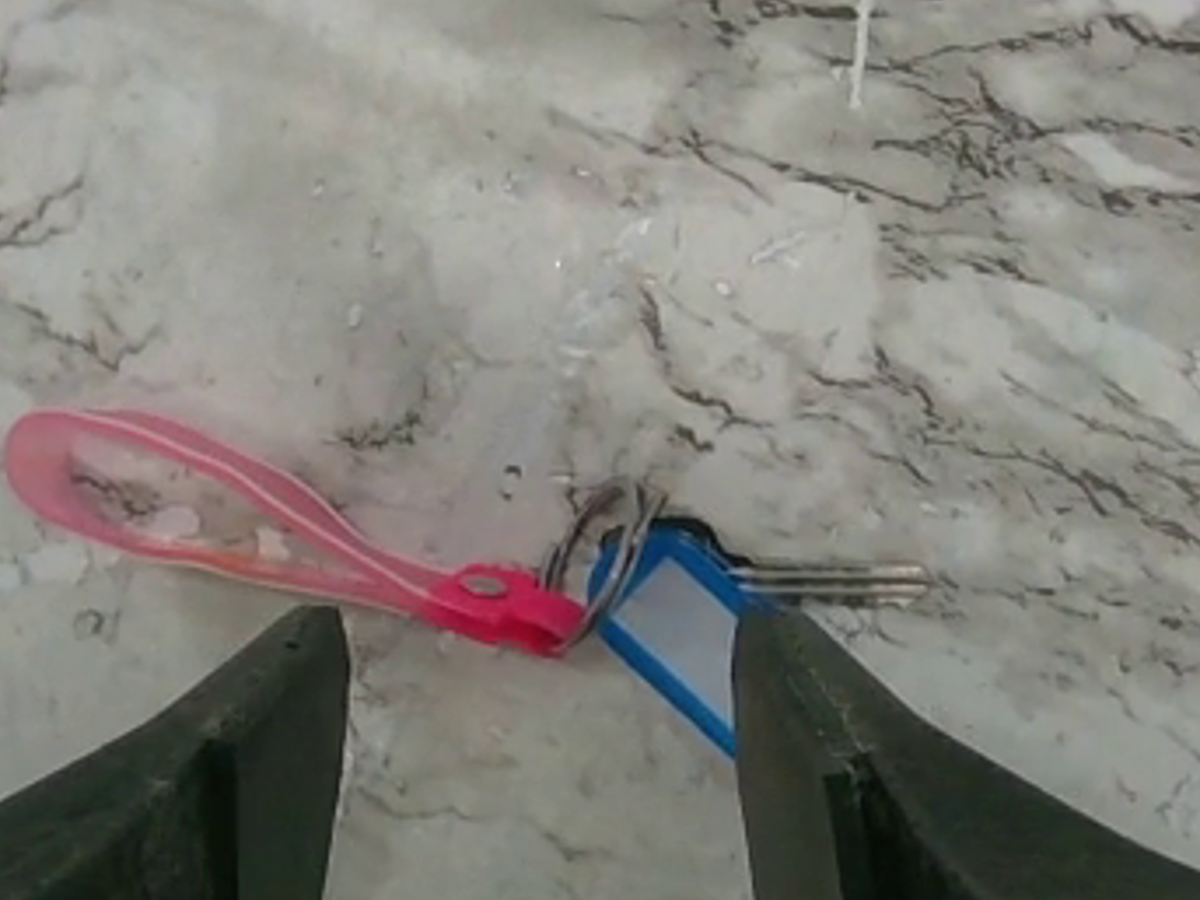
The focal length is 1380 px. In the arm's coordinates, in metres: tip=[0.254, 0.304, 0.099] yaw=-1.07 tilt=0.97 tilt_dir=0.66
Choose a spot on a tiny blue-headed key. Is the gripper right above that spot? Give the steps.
Tiny blue-headed key: at (683, 600)
Spot straight below the gripper: (659, 607)
Gap right in the picture ~ 0.004 m
Gap up in the picture ~ 0.001 m
Picture right, in the arm's axes = (cos(yaw), sin(yaw)) = (cos(-1.07), sin(-1.07)) = (0.480, -0.877)
Picture up, in the arm's axes = (-sin(yaw), cos(yaw)) = (0.877, 0.480)
Move = gap right * picture right + gap up * picture up = 0.004 * (0.480, -0.877) + 0.001 * (0.877, 0.480) = (0.003, -0.003) m
Goal = tip + move = (0.254, 0.304) + (0.003, -0.003) = (0.257, 0.301) m
Distance to move = sqrt(0.003**2 + (-0.003)**2) = 0.004 m
Lined up (within 0.02 m)? 0.004 < 0.02, so yes
